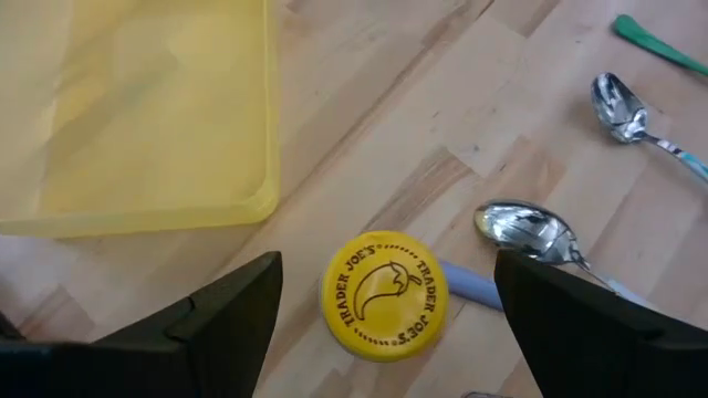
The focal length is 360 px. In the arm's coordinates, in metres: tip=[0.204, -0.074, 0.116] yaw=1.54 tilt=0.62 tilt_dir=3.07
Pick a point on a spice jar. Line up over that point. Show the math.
Spice jar: at (385, 294)
Spot straight below the gripper: (382, 271)
Gap right in the image ≈ 0.000 m
Gap up in the image ≈ -0.008 m
Image right, in the arm's axes = (cos(yaw), sin(yaw)) = (cos(1.54), sin(1.54)) = (0.031, 1.000)
Image up, in the arm's axes = (-sin(yaw), cos(yaw)) = (-1.000, 0.031)
Move = gap right × image right + gap up × image up = 0.000 × (0.031, 1.000) + (-0.008) × (-1.000, 0.031) = (0.008, 0.000) m
Target = tip + move = (0.204, -0.074) + (0.008, 0.000) = (0.212, -0.074) m
Length of the move = √(0.008² + 0.000²) = 0.008 m
Lined up already (within 0.02 m)? 0.008 < 0.02, so yes
